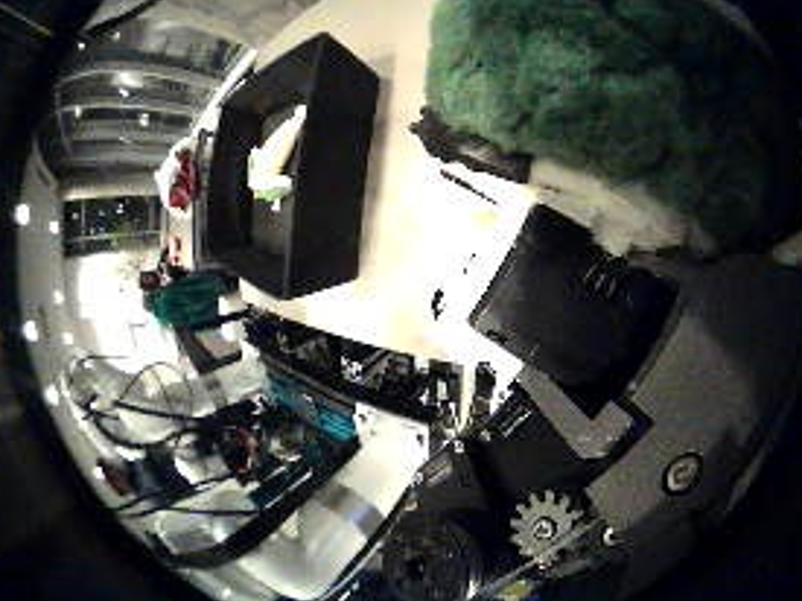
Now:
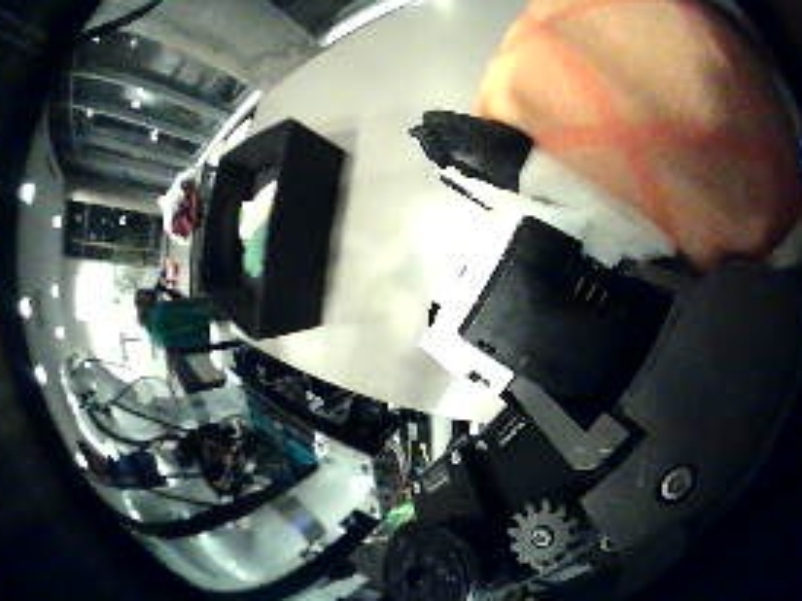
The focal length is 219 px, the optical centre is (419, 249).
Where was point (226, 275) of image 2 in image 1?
[235, 235]
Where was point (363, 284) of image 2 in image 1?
[412, 225]
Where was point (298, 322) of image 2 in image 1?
[334, 275]
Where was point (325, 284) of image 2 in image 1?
[362, 231]
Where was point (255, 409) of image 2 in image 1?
[277, 382]
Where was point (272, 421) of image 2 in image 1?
[300, 394]
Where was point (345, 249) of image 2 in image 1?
[383, 192]
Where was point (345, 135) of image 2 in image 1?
[377, 63]
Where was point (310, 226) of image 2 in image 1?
[346, 158]
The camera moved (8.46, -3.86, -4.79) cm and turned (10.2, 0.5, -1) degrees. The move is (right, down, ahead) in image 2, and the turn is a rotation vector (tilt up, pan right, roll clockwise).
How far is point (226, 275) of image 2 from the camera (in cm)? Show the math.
In image 1: (235, 235)
Lens distortion: too large to triangulate
Depth by eye: about 51.4 cm
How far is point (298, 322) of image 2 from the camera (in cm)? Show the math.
In image 1: (334, 275)
Lens distortion: too large to triangulate
Depth by eye: about 35.3 cm
